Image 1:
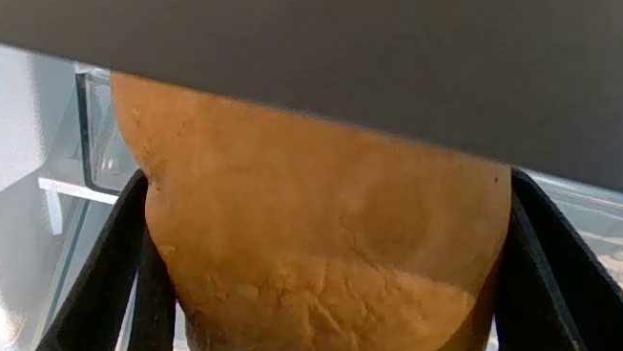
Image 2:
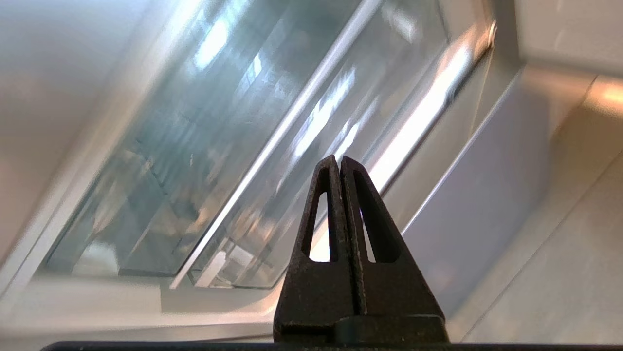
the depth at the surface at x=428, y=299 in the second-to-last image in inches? ~3.2 inches.
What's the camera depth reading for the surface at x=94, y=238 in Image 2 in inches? ~11.1 inches.
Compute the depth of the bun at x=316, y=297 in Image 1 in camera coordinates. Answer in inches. ~3.2 inches.
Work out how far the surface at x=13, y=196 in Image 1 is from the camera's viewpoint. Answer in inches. ~7.5 inches.
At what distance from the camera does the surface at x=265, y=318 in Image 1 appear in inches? ~3.2 inches.
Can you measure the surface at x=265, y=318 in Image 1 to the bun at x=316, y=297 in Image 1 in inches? ~0.3 inches.
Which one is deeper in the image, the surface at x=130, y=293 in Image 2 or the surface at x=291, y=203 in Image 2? The surface at x=291, y=203 in Image 2.
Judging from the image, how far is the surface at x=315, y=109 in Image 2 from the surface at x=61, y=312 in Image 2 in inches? ~12.3 inches.
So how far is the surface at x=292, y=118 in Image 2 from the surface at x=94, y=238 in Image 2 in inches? ~8.8 inches.
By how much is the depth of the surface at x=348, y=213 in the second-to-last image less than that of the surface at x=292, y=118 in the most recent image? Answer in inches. 10.8 inches.
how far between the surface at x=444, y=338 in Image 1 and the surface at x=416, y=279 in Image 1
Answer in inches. ~0.4 inches.
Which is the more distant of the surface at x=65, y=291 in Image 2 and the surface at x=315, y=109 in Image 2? The surface at x=315, y=109 in Image 2.
